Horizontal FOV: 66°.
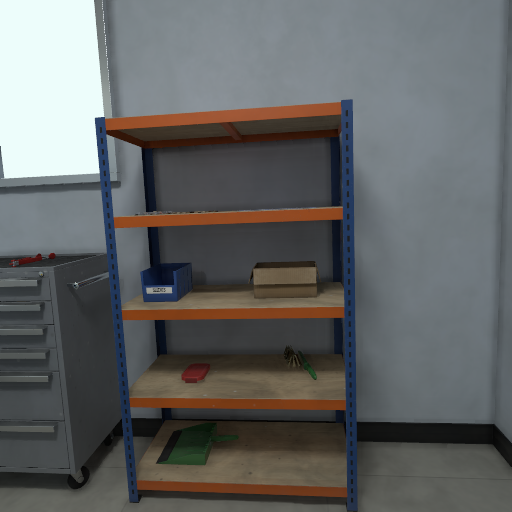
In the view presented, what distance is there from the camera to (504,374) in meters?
1.747

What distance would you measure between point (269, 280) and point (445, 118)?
1048 millimetres

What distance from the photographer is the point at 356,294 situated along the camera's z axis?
6.043 feet

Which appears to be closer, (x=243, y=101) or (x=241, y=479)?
(x=241, y=479)

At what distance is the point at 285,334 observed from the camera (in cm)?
190.2

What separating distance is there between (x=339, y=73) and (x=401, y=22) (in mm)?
323

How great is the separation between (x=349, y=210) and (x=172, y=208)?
90.0 centimetres

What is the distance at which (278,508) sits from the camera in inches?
59.85

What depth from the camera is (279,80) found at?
175.6 cm

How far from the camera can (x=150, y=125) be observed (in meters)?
1.383

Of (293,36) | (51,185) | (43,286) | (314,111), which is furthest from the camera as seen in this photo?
(51,185)

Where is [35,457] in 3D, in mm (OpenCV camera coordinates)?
(-892, 815, 1590)

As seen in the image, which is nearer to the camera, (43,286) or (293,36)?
(43,286)

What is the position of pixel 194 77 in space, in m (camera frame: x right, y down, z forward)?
(-0.281, -0.814, 1.793)

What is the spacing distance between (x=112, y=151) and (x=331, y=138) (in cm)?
101.1

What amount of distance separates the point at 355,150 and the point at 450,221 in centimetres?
53.0

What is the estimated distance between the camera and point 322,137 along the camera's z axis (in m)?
1.752

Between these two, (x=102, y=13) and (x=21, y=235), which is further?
(x=21, y=235)

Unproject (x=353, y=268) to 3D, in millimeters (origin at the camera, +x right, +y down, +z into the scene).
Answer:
(340, 44, 1370)

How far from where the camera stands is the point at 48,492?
5.456ft

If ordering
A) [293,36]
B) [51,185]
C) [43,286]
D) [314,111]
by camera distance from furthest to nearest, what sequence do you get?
[51,185] > [293,36] > [43,286] > [314,111]

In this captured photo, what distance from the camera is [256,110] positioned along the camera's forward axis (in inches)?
52.69

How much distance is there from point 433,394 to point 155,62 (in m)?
2.022
